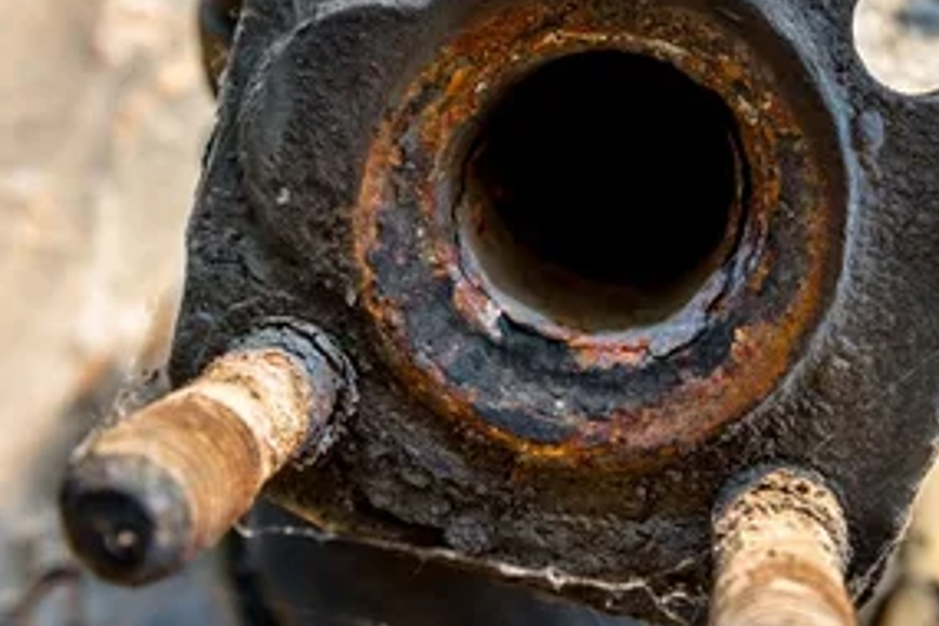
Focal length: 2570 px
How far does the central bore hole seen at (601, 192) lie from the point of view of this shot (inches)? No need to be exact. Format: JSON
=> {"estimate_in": 13}
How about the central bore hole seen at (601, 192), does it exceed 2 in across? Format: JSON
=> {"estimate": false}
